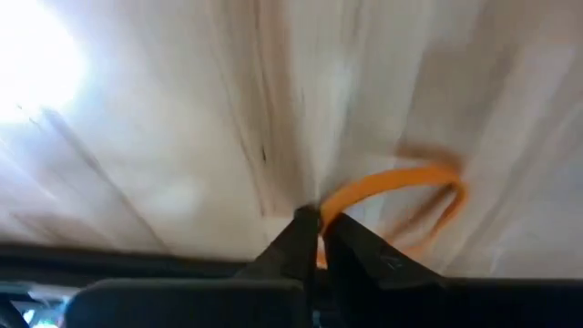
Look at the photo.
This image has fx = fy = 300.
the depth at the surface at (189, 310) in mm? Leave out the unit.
36
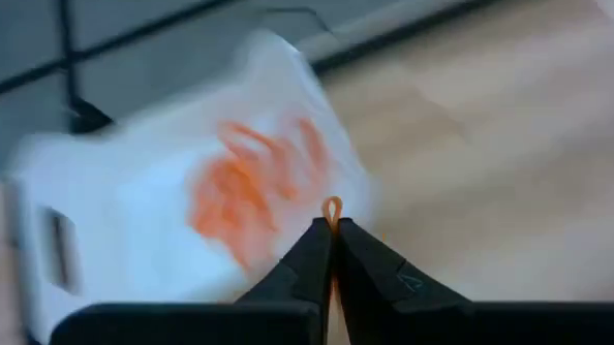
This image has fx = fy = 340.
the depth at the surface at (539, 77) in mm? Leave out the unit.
269
